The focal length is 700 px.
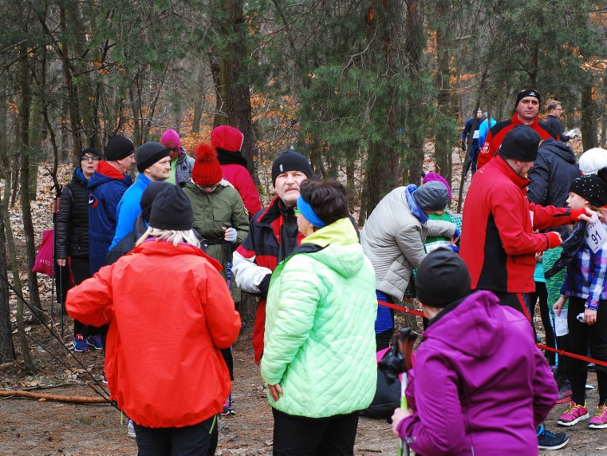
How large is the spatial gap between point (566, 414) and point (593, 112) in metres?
11.9

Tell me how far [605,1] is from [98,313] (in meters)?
15.5

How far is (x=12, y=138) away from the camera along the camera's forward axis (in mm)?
20930

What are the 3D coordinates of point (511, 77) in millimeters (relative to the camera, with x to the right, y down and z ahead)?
(4205, -3045, 14083)

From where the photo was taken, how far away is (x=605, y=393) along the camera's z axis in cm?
575

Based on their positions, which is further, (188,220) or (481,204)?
(481,204)

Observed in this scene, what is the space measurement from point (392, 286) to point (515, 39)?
7.65 meters

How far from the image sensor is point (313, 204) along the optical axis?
3677mm

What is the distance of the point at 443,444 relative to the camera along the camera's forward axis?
8.37ft

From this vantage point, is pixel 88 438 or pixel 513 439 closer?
pixel 513 439

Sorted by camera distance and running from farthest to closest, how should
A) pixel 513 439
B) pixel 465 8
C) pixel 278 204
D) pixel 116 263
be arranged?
pixel 465 8 → pixel 278 204 → pixel 116 263 → pixel 513 439

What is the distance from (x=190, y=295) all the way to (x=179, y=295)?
0.05m

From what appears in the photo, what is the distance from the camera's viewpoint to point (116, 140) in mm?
6456

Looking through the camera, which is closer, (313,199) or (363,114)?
(313,199)

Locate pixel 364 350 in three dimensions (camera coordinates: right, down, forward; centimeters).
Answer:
(31, 63, 359)

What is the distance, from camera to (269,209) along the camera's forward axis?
4623mm

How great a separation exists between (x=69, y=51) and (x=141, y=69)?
9.08 ft

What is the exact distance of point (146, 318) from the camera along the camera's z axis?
342 centimetres

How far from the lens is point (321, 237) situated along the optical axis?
141 inches

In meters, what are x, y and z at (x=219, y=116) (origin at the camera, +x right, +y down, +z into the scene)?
(-1.57, -2.08, 13.12)

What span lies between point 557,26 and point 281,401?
1086 cm

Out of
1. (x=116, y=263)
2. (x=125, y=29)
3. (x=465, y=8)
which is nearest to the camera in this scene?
(x=116, y=263)

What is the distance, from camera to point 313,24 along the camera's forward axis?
31.2ft
